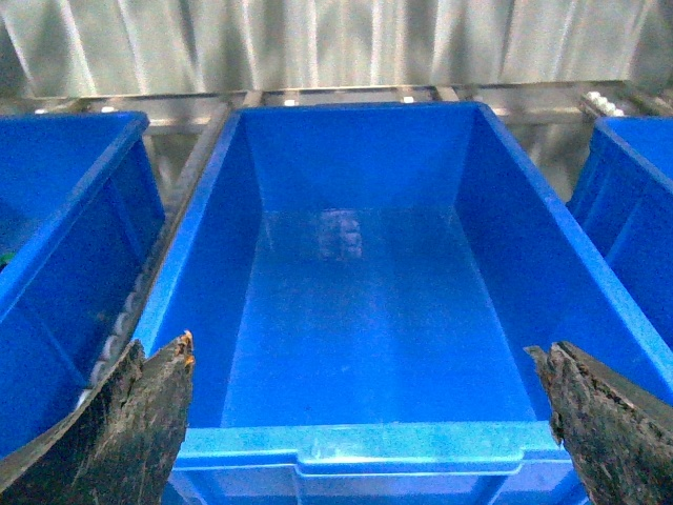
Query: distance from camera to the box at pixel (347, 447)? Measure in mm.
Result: Close to 223 millimetres.
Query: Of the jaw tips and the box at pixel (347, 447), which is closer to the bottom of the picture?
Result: The box at pixel (347, 447) is nearer the bottom of the picture than the jaw tips.
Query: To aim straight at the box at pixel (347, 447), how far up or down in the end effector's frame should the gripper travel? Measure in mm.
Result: Around 130 millimetres down, I think.
